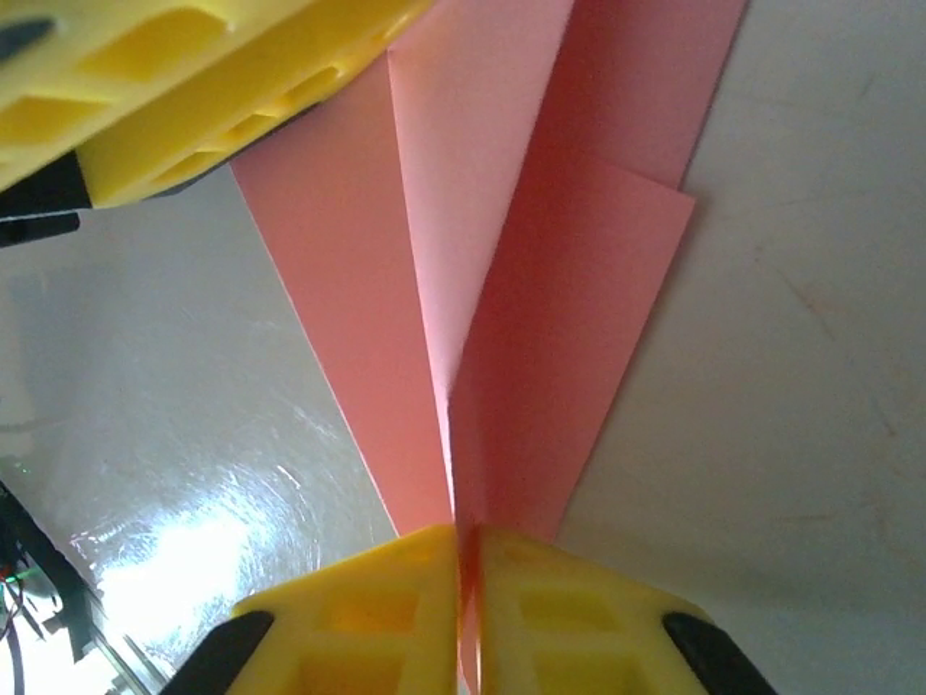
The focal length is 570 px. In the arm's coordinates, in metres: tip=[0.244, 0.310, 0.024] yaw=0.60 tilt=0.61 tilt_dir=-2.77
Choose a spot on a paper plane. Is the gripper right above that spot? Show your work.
Paper plane: at (536, 333)
Spot straight below the gripper: (493, 526)
Offset right in the picture ≈ 0.007 m
Offset up in the picture ≈ 0.037 m
Picture right, in the arm's axes = (cos(yaw), sin(yaw)) = (cos(0.60), sin(0.60)) = (0.825, 0.565)
Picture up, in the arm's axes = (-sin(yaw), cos(yaw)) = (-0.565, 0.825)
Move = offset right × picture right + offset up × picture up = 0.007 × (0.825, 0.565) + 0.037 × (-0.565, 0.825) = (-0.015, 0.034) m
Goal = tip + move = (0.244, 0.310) + (-0.015, 0.034) = (0.229, 0.344) m
Length of the move = √((-0.015)² + 0.034²) = 0.037 m
Lined up (within 0.02 m)? 0.037 ≥ 0.02, so no
